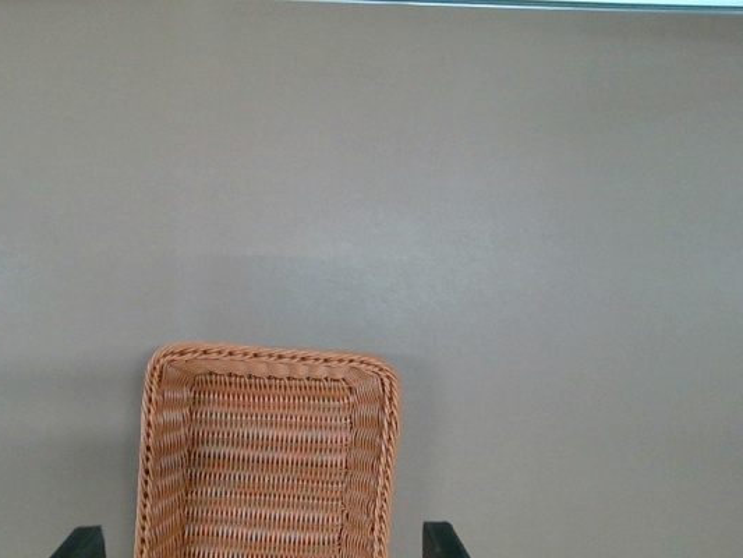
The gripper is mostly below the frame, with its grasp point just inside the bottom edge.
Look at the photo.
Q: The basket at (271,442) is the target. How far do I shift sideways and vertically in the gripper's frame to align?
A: 0.016 meters to the left, 0.099 meters down
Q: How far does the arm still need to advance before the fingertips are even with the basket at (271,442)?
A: Approx. 0.400 meters
